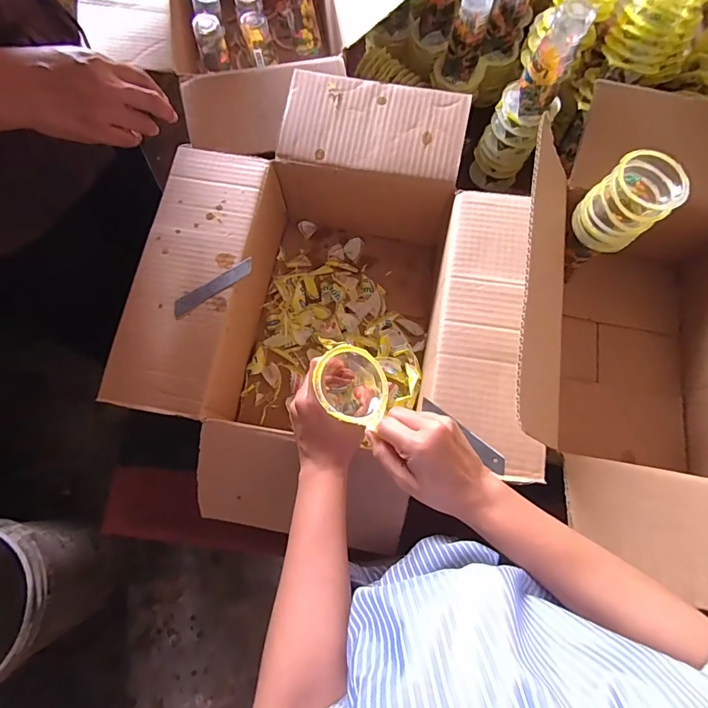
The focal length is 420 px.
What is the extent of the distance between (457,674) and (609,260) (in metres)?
0.636

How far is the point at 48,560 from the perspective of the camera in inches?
33.08

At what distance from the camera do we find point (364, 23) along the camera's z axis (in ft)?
1.847

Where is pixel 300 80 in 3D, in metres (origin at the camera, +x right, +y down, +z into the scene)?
(-0.068, -0.348, 0.523)

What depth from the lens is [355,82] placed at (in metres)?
0.521

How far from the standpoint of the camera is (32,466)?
1070mm

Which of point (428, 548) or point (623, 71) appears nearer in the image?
point (428, 548)

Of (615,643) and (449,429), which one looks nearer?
(615,643)

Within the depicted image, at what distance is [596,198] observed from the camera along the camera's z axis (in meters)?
0.469

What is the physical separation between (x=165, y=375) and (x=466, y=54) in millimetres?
595

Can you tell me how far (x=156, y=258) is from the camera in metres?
0.481

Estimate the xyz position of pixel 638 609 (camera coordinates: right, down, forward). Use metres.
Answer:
(0.197, 0.176, 0.295)

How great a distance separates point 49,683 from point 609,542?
4.393 feet

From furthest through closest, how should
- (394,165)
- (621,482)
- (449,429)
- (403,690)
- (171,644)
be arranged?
(171,644)
(394,165)
(621,482)
(449,429)
(403,690)

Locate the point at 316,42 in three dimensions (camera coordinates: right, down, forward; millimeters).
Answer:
(-64, -516, 679)

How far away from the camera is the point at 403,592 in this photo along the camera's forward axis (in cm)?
28.6

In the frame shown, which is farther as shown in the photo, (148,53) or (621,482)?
(148,53)

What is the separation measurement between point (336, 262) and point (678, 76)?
522 millimetres

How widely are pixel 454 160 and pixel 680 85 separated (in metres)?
0.350

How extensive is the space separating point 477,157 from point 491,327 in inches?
13.13

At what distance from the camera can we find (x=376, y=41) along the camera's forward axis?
682 mm

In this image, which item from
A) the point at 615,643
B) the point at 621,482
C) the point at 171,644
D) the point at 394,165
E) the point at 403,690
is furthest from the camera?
the point at 171,644

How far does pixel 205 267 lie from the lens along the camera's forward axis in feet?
1.573
